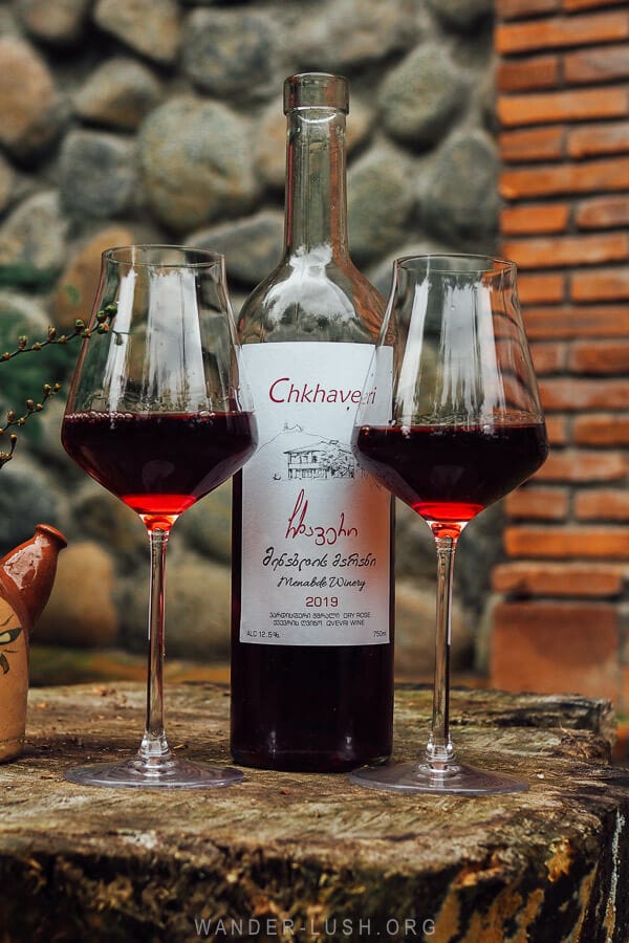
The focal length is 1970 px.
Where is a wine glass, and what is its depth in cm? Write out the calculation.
Pixel: (448, 447)
Edges: (439, 791), (456, 255)
Span in the image = sqrt((456 - 439)**2 + (791 - 255)**2) = 536 px
Actual span ~ 23.4 cm
Distance = focal length * actual span / span in the image = 1970 * 23.4 / 536 = 86.0 cm
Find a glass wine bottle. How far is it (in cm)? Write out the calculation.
Pixel: (310, 481)
Edges: (310, 769), (316, 72)
Span in the image = sqrt((316 - 310)**2 + (769 - 72)**2) = 697 px
Actual span ~ 31.9 cm
Distance = focal length * actual span / span in the image = 1970 * 31.9 / 697 = 90.2 cm
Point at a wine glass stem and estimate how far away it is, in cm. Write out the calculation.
Pixel: (155, 656)
Edges: (155, 769), (157, 528)
Span in the image = sqrt((157 - 155)**2 + (769 - 528)**2) = 241 px
Actual span ~ 10.5 cm
Distance = focal length * actual span / span in the image = 1970 * 10.5 / 241 = 85.8 cm
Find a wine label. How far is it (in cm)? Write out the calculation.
Pixel: (313, 501)
Edges: (311, 344), (316, 643)
Span in the image = sqrt((316 - 311)**2 + (643 - 344)**2) = 299 px
Actual span ~ 13.7 cm
Distance = focal length * actual span / span in the image = 1970 * 13.7 / 299 = 90.3 cm
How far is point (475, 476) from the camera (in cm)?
85.5
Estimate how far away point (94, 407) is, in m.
0.854
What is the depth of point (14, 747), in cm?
89.0
